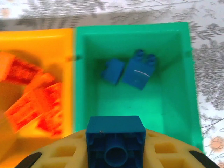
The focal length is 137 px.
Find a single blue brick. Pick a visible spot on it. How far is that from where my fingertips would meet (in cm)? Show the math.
Where the fingertips would meet: pixel (114, 136), depth ~ 9.3 cm
Single blue brick: pixel (115, 138), depth ~ 7.0 cm
Forward = object depth - fingertip depth = 7.0 - 9.3 = -2.3 cm
Right of the fingertips ~ 0.0 cm
Down from the fingertips ~ -0.8 cm
Distance = sqrt(forward**2 + right**2 + down**2) = sqrt((-2.3)**2 + 0.0**2 + (-0.8)**2) = 2.4 cm
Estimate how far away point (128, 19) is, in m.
0.227
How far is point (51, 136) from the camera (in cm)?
20.5
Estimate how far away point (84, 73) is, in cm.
14.0
